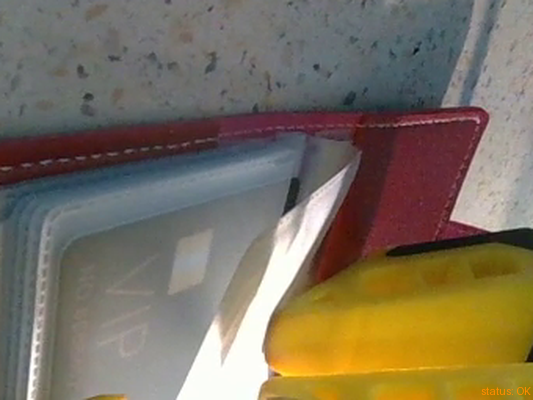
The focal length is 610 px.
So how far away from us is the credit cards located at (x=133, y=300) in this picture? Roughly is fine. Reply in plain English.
Looking through the camera, the credit cards located at (x=133, y=300) is about 94 millimetres away.
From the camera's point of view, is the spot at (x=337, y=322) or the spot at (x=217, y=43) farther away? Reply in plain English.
Depth comparison of the spot at (x=217, y=43) and the spot at (x=337, y=322): the farther is the spot at (x=337, y=322).
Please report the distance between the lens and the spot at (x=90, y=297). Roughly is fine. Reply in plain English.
Relative to the camera, the spot at (x=90, y=297) sits at a depth of 86 millimetres.
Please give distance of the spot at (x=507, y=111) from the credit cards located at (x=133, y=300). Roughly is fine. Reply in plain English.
The vector from the spot at (x=507, y=111) to the credit cards located at (x=133, y=300) has a length of 164 millimetres.
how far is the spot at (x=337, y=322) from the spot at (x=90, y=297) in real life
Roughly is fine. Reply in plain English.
The 3D distance between the spot at (x=90, y=297) and the spot at (x=337, y=322) comes to 69 millimetres.
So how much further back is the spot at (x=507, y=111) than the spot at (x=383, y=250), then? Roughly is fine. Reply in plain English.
The depth of the spot at (x=507, y=111) exceeds that of the spot at (x=383, y=250) by 56 millimetres.
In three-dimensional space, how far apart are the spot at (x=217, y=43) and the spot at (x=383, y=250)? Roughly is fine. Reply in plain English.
The estimated distance from the spot at (x=383, y=250) to the spot at (x=217, y=43) is 80 millimetres.
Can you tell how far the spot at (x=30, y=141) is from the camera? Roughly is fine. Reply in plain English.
Along the camera's viewing axis, the spot at (x=30, y=141) is 76 millimetres out.
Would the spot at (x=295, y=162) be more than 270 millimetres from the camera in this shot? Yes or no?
No.
